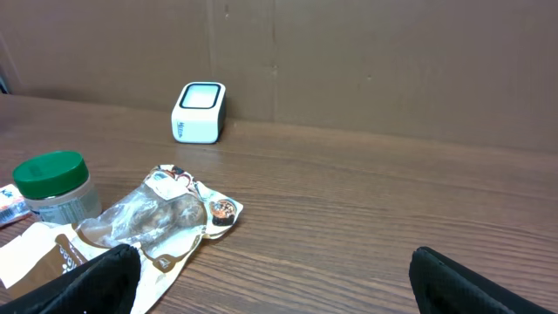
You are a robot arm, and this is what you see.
Which side, right or left, should the arm veer to avoid clipping the round green lid seen at (53, 173)?
(1) left
(2) right
Answer: (2) right
Put a dot at the midpoint of the round green lid seen at (53, 173) and the packet seen at (173, 213): is the round green lid seen at (53, 173) to the dot's left or right?
(1) right
(2) left
Answer: (2) left
